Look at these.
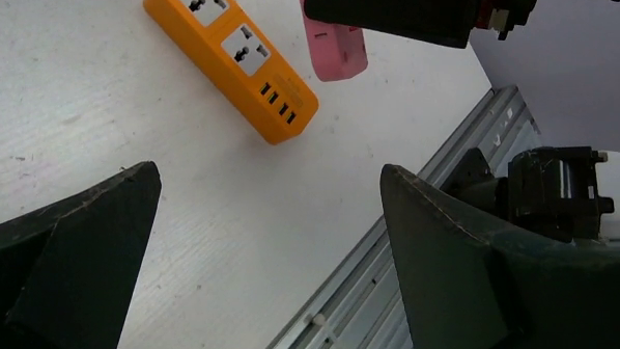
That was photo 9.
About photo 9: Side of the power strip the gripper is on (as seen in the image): right
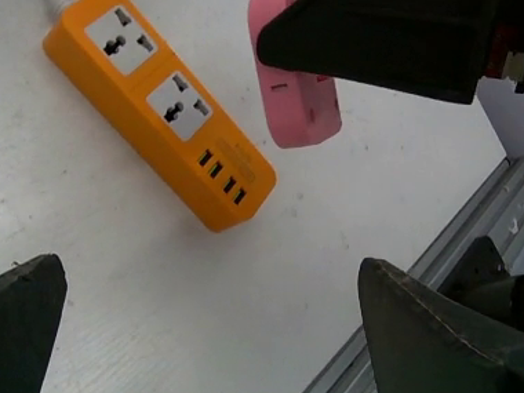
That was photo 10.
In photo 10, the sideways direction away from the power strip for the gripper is right.
